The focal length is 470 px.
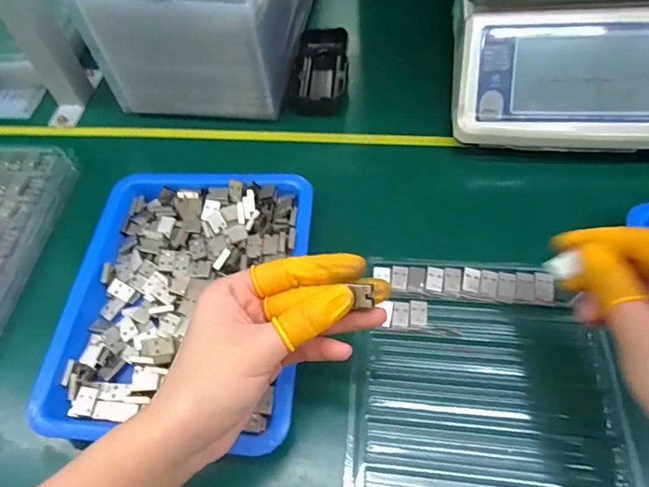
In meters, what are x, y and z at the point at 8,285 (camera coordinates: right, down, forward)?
(-0.253, 0.034, 0.359)

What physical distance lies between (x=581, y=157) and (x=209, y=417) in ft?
1.170

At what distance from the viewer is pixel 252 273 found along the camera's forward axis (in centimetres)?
25.6

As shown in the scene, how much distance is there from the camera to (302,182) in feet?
1.252

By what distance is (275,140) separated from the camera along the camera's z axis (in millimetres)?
451

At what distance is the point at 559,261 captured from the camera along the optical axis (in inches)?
11.11

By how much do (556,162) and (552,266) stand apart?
154 mm

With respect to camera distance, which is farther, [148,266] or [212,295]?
[148,266]

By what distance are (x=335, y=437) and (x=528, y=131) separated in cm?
28.1

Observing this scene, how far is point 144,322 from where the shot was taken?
13.32 inches

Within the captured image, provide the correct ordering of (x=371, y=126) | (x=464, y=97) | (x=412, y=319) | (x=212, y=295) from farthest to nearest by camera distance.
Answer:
1. (x=371, y=126)
2. (x=464, y=97)
3. (x=412, y=319)
4. (x=212, y=295)

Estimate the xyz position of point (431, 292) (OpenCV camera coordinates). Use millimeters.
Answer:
(77, 35, 343)

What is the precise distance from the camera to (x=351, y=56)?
1.630 feet

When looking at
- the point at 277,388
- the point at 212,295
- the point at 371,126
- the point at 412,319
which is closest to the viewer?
the point at 212,295

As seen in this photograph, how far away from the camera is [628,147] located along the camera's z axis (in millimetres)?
388

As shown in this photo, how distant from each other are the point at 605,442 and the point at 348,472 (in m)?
0.155

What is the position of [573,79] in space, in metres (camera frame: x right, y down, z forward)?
(0.196, -0.129, 0.384)

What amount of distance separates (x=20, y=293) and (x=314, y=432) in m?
0.260

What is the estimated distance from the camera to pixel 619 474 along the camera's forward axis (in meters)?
0.280

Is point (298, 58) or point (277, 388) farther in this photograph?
point (298, 58)

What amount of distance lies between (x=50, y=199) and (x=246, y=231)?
184 mm

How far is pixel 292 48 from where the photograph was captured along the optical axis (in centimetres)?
46.2
